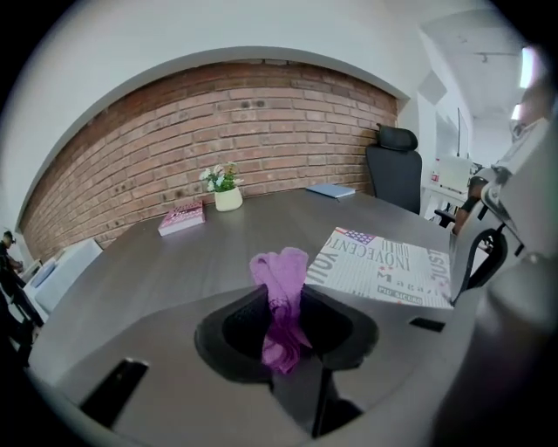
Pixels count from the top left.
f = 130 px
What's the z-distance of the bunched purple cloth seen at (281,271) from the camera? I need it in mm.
Roughly 97 mm.
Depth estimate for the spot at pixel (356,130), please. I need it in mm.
Roughly 657 mm.
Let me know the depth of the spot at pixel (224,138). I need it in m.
Roughly 0.515 m.
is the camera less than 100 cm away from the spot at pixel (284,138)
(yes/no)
Yes.
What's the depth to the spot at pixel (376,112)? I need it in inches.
Roughly 24.8 in.
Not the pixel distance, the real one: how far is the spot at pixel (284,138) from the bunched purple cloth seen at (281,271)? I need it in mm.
Roughly 662 mm.
